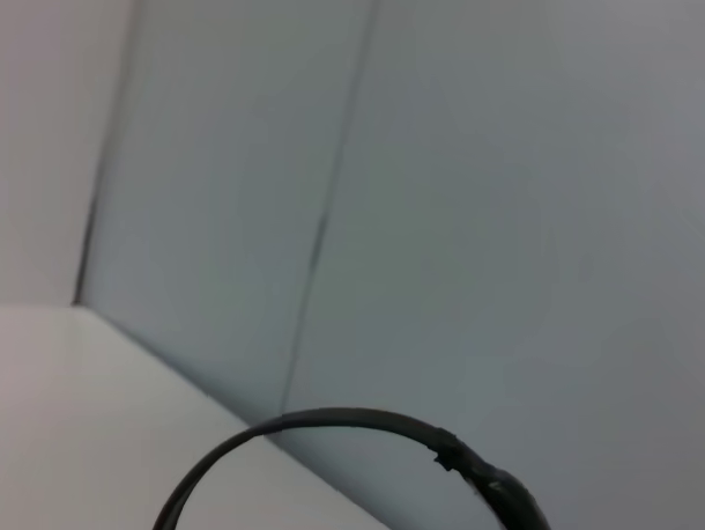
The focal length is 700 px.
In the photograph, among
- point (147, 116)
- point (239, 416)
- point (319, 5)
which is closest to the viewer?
point (319, 5)

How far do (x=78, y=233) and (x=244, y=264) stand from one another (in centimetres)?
28.4

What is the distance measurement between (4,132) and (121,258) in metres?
0.181

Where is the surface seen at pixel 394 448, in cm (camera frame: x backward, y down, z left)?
(-54.0, 14.1, -3.3)

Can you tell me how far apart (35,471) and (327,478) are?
0.736 feet

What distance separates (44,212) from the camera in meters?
0.814

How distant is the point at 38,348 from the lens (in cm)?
71.1

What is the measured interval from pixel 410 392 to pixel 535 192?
0.179 m

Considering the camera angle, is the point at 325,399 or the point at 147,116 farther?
the point at 147,116

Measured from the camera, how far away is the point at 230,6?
2.284 feet

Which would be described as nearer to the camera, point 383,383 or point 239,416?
point 383,383

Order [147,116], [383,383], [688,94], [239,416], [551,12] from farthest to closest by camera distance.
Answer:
[147,116]
[239,416]
[383,383]
[551,12]
[688,94]

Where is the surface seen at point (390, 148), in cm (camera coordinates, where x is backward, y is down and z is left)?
(-55.1, -9.2, -3.0)

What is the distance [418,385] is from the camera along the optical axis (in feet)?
1.722

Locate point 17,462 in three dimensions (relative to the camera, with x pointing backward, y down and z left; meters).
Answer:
(-0.493, 0.137, 0.232)

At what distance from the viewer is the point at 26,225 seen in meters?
0.805

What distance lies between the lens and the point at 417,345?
527 mm

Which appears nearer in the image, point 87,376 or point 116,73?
point 87,376

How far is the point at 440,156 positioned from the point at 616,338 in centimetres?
18.3

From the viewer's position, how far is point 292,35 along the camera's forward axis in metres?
0.633

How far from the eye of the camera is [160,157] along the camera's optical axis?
0.774 metres

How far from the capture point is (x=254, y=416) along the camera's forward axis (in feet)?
2.175

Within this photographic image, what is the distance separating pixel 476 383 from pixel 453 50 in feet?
0.786
